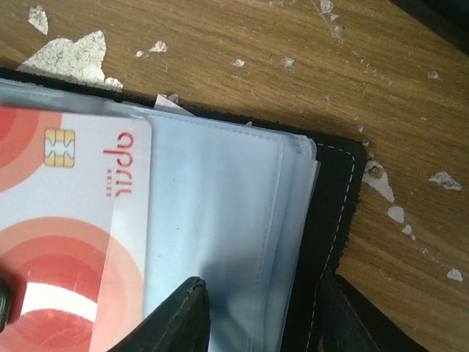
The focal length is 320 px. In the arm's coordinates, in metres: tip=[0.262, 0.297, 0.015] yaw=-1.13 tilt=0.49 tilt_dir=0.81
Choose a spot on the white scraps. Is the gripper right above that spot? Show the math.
White scraps: pixel (68, 54)
Going straight down, the gripper lands at: (265, 295)
Error right in the picture ≈ -0.069 m
Error up in the picture ≈ 0.079 m
Picture right, in the arm's axes = (cos(yaw), sin(yaw)) = (cos(-1.13), sin(-1.13)) = (0.427, -0.904)
Picture up, in the arm's axes = (-sin(yaw), cos(yaw)) = (0.904, 0.427)
Move = error right × picture right + error up × picture up = -0.069 × (0.427, -0.904) + 0.079 × (0.904, 0.427) = (0.042, 0.096) m
Target = tip + move = (0.262, 0.297) + (0.042, 0.096) = (0.304, 0.393) m
Distance to move = √(0.042² + 0.096²) = 0.105 m
Lined up (within 0.02 m)? 0.105 ≥ 0.02, so no
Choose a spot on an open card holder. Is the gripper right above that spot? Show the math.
Open card holder: pixel (229, 224)
Going straight down, the gripper lands at: (265, 295)
Error right in the picture ≈ -0.009 m
Error up in the picture ≈ 0.022 m
Picture right, in the arm's axes = (cos(yaw), sin(yaw)) = (cos(-1.13), sin(-1.13)) = (0.427, -0.904)
Picture up, in the arm's axes = (-sin(yaw), cos(yaw)) = (0.904, 0.427)
Move = error right × picture right + error up × picture up = -0.009 × (0.427, -0.904) + 0.022 × (0.904, 0.427) = (0.016, 0.018) m
Target = tip + move = (0.262, 0.297) + (0.016, 0.018) = (0.278, 0.315) m
Distance to move = √(0.016² + 0.018²) = 0.024 m
Lined up (within 0.02 m)? 0.024 ≥ 0.02, so no
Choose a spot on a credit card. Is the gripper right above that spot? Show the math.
Credit card: pixel (73, 232)
Going straight down, the gripper lands at: (265, 295)
Error right in the picture ≈ -0.058 m
Error up in the picture ≈ 0.020 m
Picture right, in the arm's axes = (cos(yaw), sin(yaw)) = (cos(-1.13), sin(-1.13)) = (0.427, -0.904)
Picture up, in the arm's axes = (-sin(yaw), cos(yaw)) = (0.904, 0.427)
Move = error right × picture right + error up × picture up = -0.058 × (0.427, -0.904) + 0.020 × (0.904, 0.427) = (-0.007, 0.061) m
Target = tip + move = (0.262, 0.297) + (-0.007, 0.061) = (0.255, 0.358) m
Distance to move = √((-0.007)² + 0.061²) = 0.061 m
Lined up (within 0.02 m)? 0.061 ≥ 0.02, so no
